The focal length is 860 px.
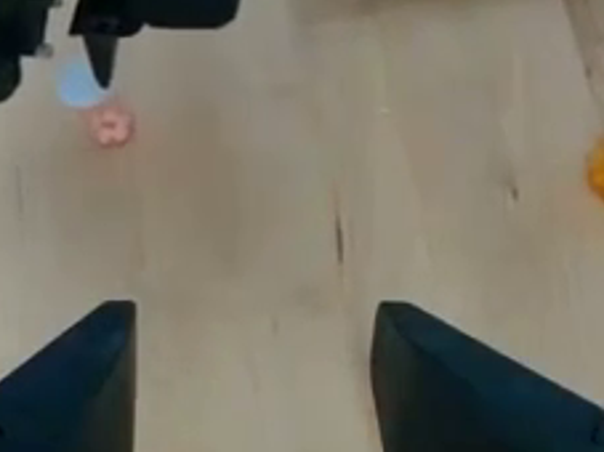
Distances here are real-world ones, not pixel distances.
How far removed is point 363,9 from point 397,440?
409mm

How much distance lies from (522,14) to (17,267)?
301 millimetres

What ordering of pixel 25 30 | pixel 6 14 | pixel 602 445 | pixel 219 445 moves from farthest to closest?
pixel 219 445, pixel 25 30, pixel 6 14, pixel 602 445

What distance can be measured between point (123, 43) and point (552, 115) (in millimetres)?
233

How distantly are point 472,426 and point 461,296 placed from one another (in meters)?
0.355

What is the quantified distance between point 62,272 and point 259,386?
119 millimetres

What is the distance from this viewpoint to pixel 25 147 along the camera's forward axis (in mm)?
464

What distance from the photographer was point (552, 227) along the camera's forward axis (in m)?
0.439

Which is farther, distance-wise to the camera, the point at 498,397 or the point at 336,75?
the point at 336,75

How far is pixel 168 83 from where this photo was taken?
0.472 meters

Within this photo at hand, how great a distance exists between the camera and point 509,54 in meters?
0.469

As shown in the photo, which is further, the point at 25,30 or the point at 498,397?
the point at 25,30

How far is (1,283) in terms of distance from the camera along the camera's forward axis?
0.440 meters

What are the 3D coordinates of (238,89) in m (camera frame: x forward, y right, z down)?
(0.469, -0.036, -0.075)

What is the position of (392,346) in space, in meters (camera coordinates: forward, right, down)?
(0.101, 0.010, 0.014)

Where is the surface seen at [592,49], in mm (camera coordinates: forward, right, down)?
(468, 147, -92)

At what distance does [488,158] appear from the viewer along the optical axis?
0.451 meters

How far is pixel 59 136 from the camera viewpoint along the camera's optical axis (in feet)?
1.526

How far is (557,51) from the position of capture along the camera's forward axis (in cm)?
46.9

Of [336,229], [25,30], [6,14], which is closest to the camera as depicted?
[6,14]

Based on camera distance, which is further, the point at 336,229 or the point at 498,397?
the point at 336,229

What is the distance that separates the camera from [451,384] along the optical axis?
0.284ft
